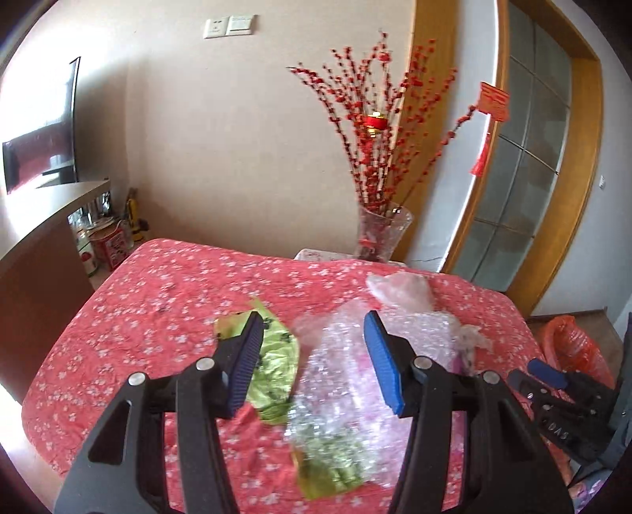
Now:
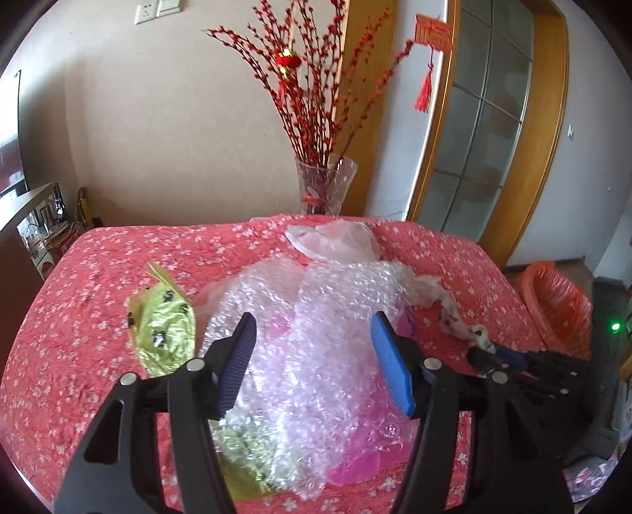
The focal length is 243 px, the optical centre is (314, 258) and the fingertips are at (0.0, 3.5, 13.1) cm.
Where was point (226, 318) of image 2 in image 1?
[328, 350]
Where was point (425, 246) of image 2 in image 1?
[468, 299]
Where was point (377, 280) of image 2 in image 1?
[440, 329]
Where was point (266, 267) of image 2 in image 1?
[352, 309]
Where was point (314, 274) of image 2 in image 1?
[391, 319]
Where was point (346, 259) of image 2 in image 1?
[410, 307]
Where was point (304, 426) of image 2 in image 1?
[395, 436]
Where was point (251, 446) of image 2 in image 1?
[342, 451]
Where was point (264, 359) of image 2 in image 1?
[359, 384]
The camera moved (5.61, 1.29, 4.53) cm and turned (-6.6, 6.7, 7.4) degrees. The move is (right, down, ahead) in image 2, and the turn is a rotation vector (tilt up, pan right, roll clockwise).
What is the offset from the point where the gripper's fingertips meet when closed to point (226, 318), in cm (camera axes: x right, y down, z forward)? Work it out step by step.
Match in image 1: (328, 350)
Lens distortion: too large to triangulate
Depth by eye: about 15.6 cm
Right of the camera: about -6.0 cm
Down from the camera: about 4.1 cm
From the fingertips = (right, down, depth) - fingertips = (-6.0, 4.1, 15.6) - (0.0, 3.5, 13.1) = (-6.0, 0.6, 2.5) cm
Would the fingertips close on that exact spot? no
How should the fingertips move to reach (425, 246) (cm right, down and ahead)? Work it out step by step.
Match in image 1: (468, 299)
Lens distortion: too large to triangulate
Depth by eye: about 31.5 cm
Right of the camera: about 15.5 cm
Down from the camera: about -1.7 cm
From the fingertips = (right, down, depth) - fingertips = (15.5, -1.7, 31.5) - (0.0, 3.5, 13.1) = (15.5, -5.2, 18.4) cm
Would the fingertips close on that exact spot? no
